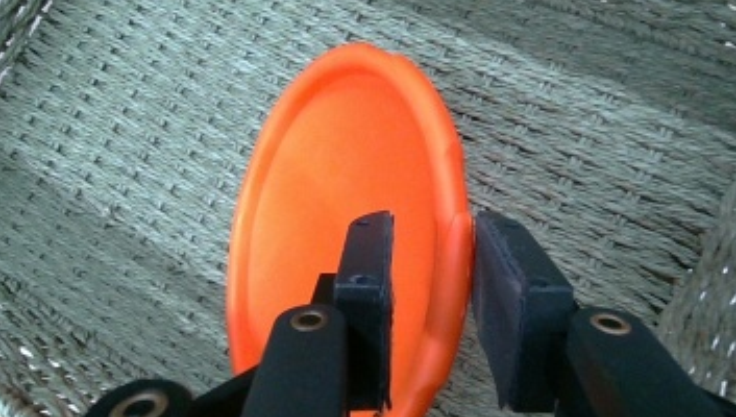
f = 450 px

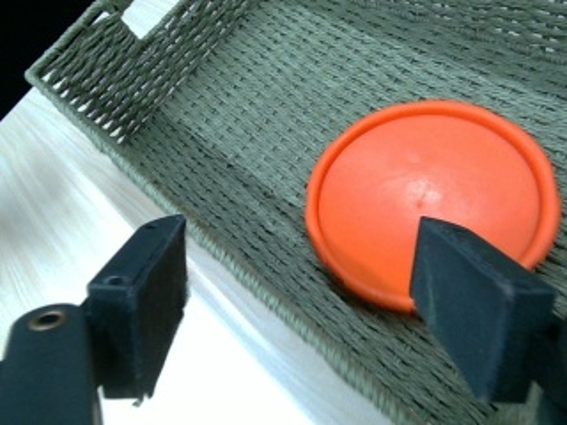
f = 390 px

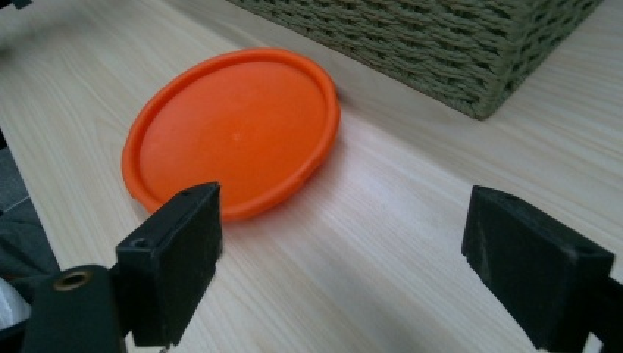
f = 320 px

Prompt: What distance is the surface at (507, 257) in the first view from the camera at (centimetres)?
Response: roughly 8.0 cm

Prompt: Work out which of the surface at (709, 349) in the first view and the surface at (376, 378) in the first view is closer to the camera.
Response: the surface at (376, 378) in the first view

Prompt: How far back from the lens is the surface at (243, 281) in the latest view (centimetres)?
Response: roughly 17.4 cm

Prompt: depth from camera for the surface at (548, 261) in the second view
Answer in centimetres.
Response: roughly 23.5 cm

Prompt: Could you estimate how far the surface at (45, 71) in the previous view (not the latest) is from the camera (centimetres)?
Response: roughly 29.3 cm

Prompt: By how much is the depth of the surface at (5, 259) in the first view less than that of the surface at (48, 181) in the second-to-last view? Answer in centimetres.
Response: 15.9 cm

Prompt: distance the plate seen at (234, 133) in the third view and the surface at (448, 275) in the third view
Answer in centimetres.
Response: roughly 16.2 cm

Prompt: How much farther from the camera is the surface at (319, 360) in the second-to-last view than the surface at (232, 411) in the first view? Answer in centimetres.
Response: 19.2 cm

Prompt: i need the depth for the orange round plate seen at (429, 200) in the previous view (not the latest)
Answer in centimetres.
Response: roughly 24.6 cm

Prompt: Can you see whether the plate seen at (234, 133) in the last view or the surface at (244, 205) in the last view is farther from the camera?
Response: the plate seen at (234, 133) in the last view

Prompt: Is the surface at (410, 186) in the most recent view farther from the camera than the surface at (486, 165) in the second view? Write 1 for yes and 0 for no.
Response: 0

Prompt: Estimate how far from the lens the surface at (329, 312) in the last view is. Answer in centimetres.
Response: roughly 15.7 cm

